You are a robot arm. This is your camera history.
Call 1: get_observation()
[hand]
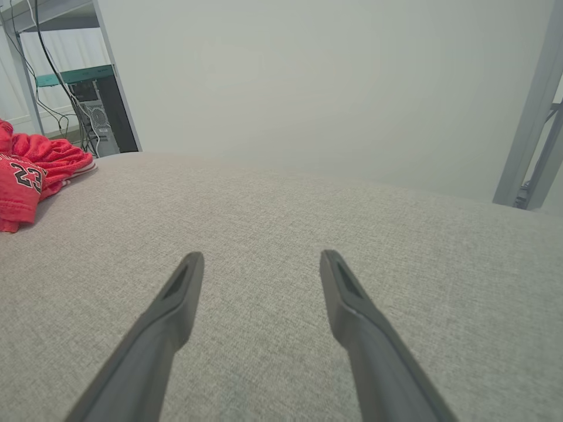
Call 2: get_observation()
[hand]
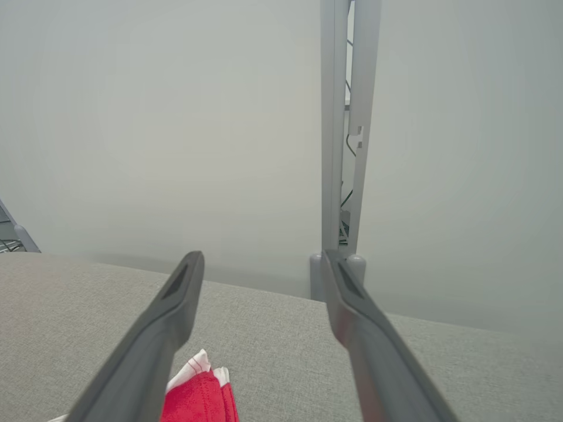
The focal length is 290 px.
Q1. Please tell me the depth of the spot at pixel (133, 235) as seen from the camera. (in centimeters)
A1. 69.4 cm.

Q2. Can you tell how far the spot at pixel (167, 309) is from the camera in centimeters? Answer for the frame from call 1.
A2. Roughly 7.4 cm from the viewpoint.

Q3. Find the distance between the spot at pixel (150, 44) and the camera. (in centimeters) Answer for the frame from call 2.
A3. I'd estimate 45.1 cm.

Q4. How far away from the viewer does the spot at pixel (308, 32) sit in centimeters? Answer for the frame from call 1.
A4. That's 51.7 cm.

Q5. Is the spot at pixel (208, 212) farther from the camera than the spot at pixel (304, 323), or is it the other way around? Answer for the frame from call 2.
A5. The spot at pixel (208, 212) sits farther back.

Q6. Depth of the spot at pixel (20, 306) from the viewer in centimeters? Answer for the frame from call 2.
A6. Around 35.0 cm.

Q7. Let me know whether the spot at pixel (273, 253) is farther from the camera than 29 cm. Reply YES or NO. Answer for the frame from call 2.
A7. YES

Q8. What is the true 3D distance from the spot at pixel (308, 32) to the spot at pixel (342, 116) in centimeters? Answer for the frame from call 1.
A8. Just about 16.0 cm.

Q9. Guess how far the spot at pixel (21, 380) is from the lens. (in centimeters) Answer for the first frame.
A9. Approximately 12.5 cm.

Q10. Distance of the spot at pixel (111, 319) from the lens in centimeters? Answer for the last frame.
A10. Somewhere near 33.6 cm.

